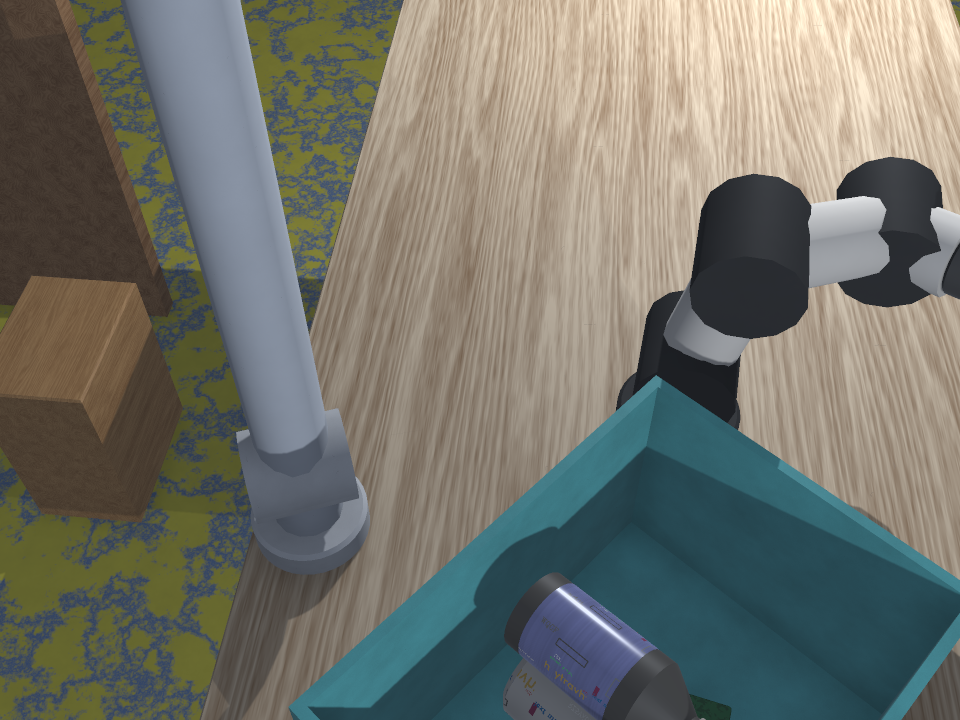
Input: Q: distance between point (227, 112) and point (839, 394)? In centimeters, please. No need to be exact. Format: JSON
Output: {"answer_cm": 77}
Input: How far is point (553, 362) from me, looking through this camera? In centimeters, please. No need to be exact. Format: JSON
Output: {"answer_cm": 117}
Input: Let me know the depth of point (918, 108). In centimeters, please. No need to be exact. Format: JSON
Output: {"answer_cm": 147}
Input: Compute the norm of the vector from point (553, 362) to point (918, 108). In centimeters, please. No need to be exact. Format: JSON
Output: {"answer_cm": 72}
Input: Which one is deeper in the image, point (839, 394) or point (312, 550)? Format: JSON
Output: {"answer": "point (839, 394)"}
Input: Looking at this photo, is point (956, 567) farther from the camera than point (227, 112)? Format: JSON
Output: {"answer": true}
Input: distance camera point (763, 666)
In centimeters, please. No need to be exact. Format: JSON
Output: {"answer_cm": 93}
